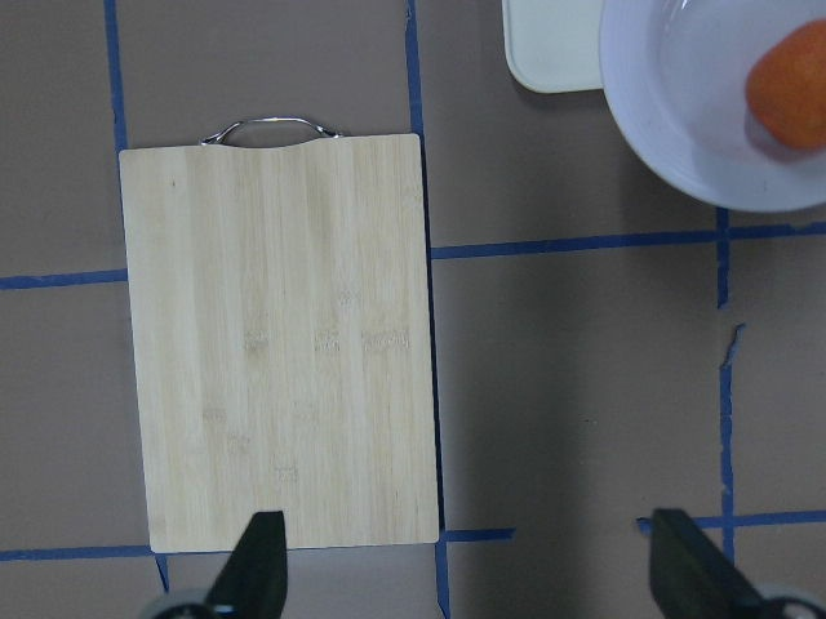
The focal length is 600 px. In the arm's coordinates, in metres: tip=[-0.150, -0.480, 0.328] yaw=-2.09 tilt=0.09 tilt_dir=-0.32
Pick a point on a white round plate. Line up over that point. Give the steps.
White round plate: at (678, 58)
Where the gripper would land: (442, 370)
Error right in the picture ≈ 0.157 m
Error up in the picture ≈ 0.215 m
Picture right, in the arm's axes = (cos(yaw), sin(yaw)) = (cos(-2.09), sin(-2.09)) = (-0.496, -0.868)
Picture up, in the arm's axes = (-sin(yaw), cos(yaw)) = (0.868, -0.496)
Move = error right * picture right + error up * picture up = 0.157 * (-0.496, -0.868) + 0.215 * (0.868, -0.496) = (0.109, -0.243) m
Goal = tip + move = (-0.150, -0.480) + (0.109, -0.243) = (-0.041, -0.723) m
Distance to move = sqrt(0.109^2 + (-0.243)^2) = 0.266 m
Lined up before moving (within 0.02 m)? 0.266 >= 0.02, so no
